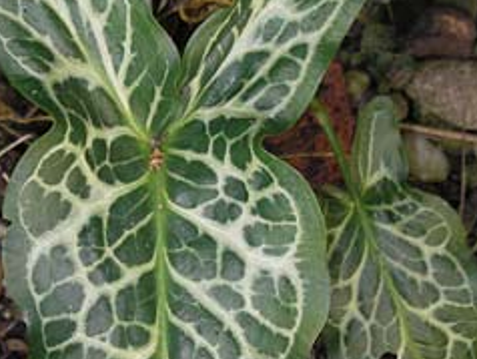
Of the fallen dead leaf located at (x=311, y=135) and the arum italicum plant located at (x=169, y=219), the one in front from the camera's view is the arum italicum plant.
